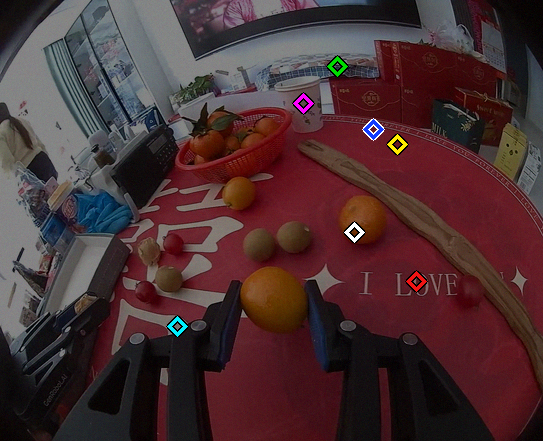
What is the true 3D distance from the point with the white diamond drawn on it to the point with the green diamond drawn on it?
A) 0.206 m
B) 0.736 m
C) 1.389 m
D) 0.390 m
C
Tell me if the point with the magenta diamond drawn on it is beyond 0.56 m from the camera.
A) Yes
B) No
B
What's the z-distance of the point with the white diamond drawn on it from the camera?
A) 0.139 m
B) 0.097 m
A
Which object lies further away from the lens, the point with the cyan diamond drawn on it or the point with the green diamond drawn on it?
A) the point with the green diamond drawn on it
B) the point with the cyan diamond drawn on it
A
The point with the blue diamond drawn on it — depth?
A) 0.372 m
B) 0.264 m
B
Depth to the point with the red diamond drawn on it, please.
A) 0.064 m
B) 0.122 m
B
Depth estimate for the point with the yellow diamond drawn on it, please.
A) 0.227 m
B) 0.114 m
A
